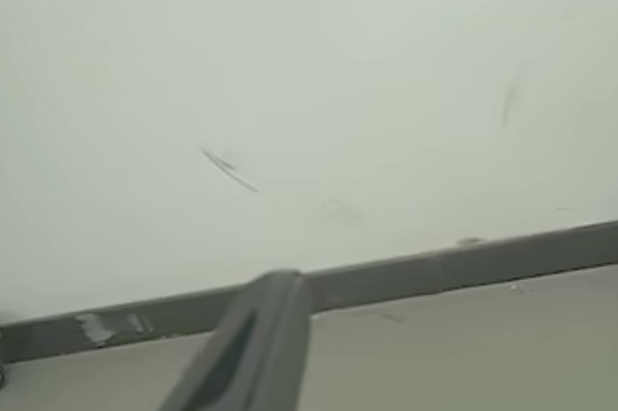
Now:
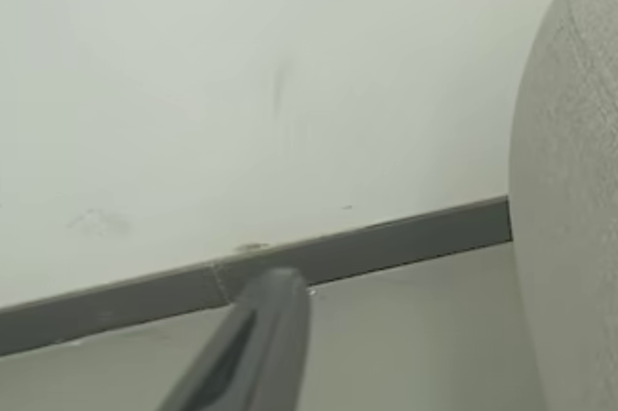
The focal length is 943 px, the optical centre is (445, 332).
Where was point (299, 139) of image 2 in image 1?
[526, 144]
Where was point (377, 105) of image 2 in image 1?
[600, 115]
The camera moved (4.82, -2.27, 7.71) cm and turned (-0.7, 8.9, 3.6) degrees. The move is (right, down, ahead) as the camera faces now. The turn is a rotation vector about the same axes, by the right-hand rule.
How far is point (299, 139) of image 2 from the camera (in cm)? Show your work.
Match in image 1: (526, 144)
Lens distortion: small
With the camera's turn undone = (526, 144) rotated by (0.7, -8.9, -3.6) degrees = (367, 132)
Shift in x = 367 - 299 = 68 px
Pixels from centre = 367 - 445 = -78 px
Depth = (focal length × move right - pixels from centre × move ahead) / shift = (943 × 4.82 - (-78) × 7.71) / 68 = (4545.26 - (-601.38)) / 68 = 5146.64 / 68 = 75.7 cm
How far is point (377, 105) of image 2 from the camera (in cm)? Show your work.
Match in image 1: (600, 115)
Lens distortion: small
With the camera's turn undone = (600, 115) rotated by (0.7, -8.9, -3.6) degrees = (438, 101)
Shift in x = 438 - 377 = 61 px
Pixels from centre = 438 - 445 = -7 px
Depth = (focal length × move right - pixels from centre × move ahead) / shift = (943 × 4.82 - (-7) × 7.71) / 61 = (4545.26 - (-53.97)) / 61 = 4599.23 / 61 = 75.4 cm
